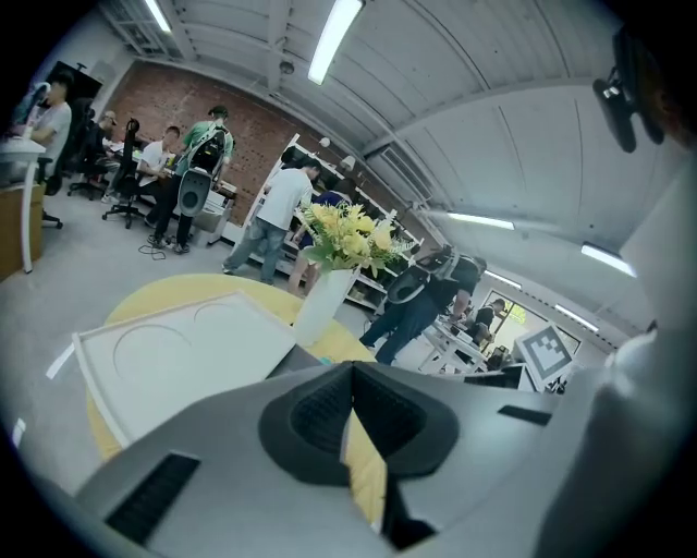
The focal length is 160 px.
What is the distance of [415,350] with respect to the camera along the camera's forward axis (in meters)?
2.849

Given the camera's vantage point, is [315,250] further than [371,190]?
No

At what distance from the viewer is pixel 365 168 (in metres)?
2.795

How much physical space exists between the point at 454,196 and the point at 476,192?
506mm

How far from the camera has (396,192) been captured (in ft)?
10.465

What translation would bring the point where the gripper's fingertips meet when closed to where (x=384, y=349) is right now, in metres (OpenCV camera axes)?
(0.372, 0.656, 1.514)

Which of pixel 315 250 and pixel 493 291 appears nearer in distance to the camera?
pixel 315 250

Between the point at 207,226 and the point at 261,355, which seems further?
the point at 207,226

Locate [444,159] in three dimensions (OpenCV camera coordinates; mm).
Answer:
(1431, -1812, 1908)

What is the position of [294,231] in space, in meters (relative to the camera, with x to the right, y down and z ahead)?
(-0.829, -0.768, 2.405)

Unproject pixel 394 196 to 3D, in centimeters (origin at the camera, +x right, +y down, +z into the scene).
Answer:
(99.2, -182.1, 323.5)

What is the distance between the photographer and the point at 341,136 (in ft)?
8.118

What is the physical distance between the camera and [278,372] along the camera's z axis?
238 mm

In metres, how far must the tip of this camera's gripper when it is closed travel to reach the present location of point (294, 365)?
0.197

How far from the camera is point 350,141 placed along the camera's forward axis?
255.7 centimetres

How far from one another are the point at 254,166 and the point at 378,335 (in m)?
3.248

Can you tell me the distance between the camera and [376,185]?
3022 millimetres

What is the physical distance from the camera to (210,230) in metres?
1.780

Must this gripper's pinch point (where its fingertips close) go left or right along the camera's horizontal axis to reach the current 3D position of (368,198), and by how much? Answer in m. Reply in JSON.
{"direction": "right", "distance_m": 0.321}

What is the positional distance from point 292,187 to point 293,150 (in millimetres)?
810

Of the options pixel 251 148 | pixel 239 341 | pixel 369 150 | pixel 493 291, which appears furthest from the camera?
pixel 493 291

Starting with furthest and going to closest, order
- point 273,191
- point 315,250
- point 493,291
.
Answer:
point 493,291
point 273,191
point 315,250

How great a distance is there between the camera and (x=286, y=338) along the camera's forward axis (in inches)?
9.49

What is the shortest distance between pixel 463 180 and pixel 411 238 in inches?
55.52

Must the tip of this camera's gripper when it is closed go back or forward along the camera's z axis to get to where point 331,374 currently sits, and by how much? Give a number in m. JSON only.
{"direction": "back", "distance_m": 0.025}

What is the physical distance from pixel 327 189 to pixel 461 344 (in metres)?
2.618

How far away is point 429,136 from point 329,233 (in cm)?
261.6
